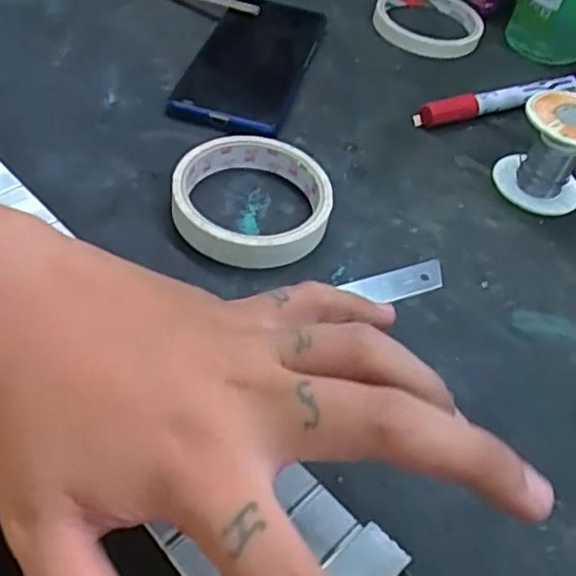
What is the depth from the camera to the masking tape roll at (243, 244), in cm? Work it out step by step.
Edge pixels: (170, 202), (333, 202)
Physical span across the view ≈ 9.4 cm
Apparent span = 333 - 170 = 163 px
Focal length ≈ 650 px
Distance = focal length × physical span / apparent span = 650 × 9.4 / 163 = 37.5 cm
